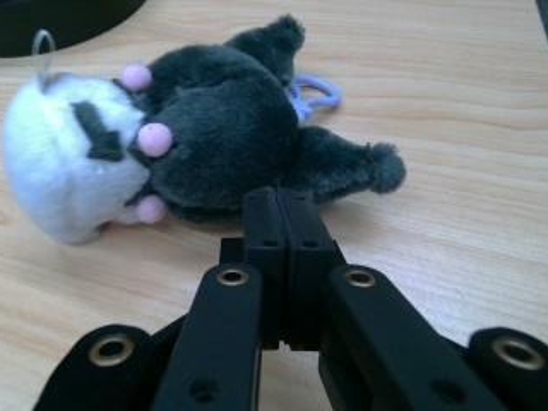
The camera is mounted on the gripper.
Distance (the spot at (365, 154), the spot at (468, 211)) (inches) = 2.2
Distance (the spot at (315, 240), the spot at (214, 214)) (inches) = 2.3
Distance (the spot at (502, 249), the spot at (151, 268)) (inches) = 5.1
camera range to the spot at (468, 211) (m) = 0.153
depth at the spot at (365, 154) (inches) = 4.9
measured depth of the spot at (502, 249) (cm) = 14.4
